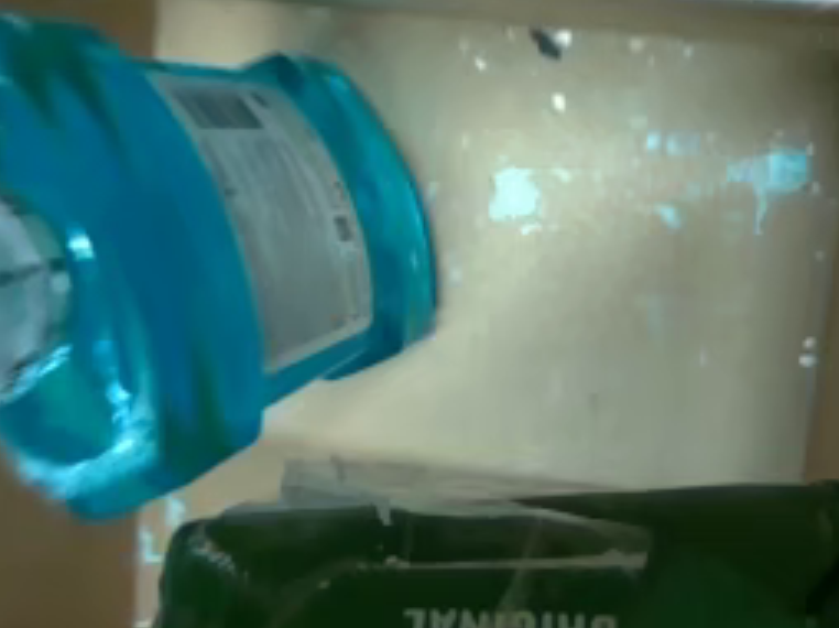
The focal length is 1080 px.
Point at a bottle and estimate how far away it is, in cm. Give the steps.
Pixel: (127, 256)
Opposite edges: (15, 462), (73, 23)
Apparent span = sqrt((73 - 15)**2 + (462 - 23)**2) = 443 px
True span ~ 6.7 cm
Depth = focal length * true span / apparent span = 1080 * 6.7 / 443 = 16.3 cm
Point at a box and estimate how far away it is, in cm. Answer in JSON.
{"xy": [662, 123], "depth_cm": 26.2}
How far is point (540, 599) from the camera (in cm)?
7.0
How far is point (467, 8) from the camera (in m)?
0.234
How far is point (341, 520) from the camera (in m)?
0.082
